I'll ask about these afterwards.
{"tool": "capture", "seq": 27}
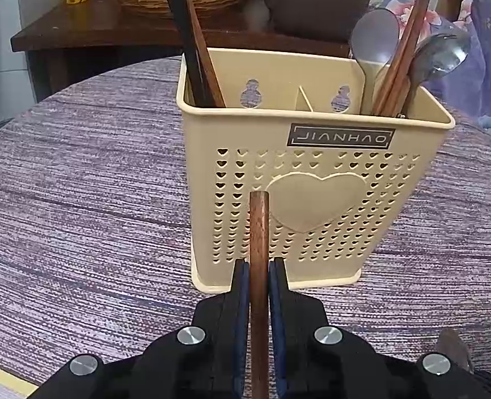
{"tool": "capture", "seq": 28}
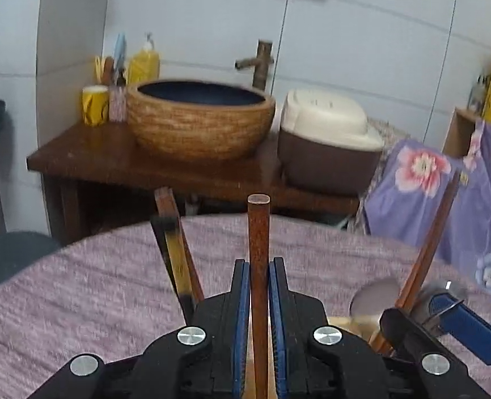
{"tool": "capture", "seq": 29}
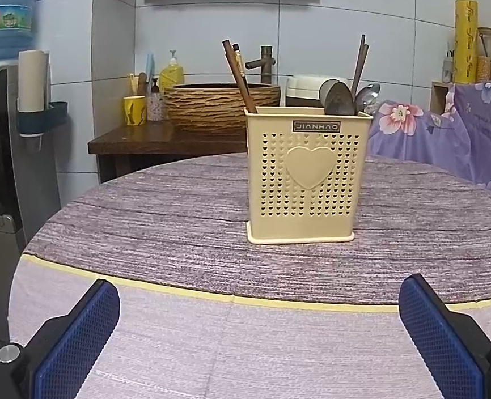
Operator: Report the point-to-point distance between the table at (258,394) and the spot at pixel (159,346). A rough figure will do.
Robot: The segment joining the table at (258,394) and the spot at pixel (159,346) has a length of 89 mm.
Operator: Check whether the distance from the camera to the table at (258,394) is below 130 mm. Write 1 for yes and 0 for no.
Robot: 0
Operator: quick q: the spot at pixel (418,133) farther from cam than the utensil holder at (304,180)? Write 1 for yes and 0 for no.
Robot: 1
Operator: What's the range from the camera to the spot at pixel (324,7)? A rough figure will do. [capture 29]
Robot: The spot at pixel (324,7) lies at roughly 1214 mm from the camera.
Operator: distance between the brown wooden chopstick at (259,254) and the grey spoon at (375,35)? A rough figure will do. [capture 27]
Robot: The 3D distance between the brown wooden chopstick at (259,254) and the grey spoon at (375,35) comes to 148 mm.
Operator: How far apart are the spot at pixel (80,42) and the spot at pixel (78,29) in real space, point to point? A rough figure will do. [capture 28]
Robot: The real-world distance between the spot at pixel (80,42) and the spot at pixel (78,29) is approximately 42 mm.
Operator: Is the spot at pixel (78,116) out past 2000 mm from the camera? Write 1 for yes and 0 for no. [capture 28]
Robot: 0
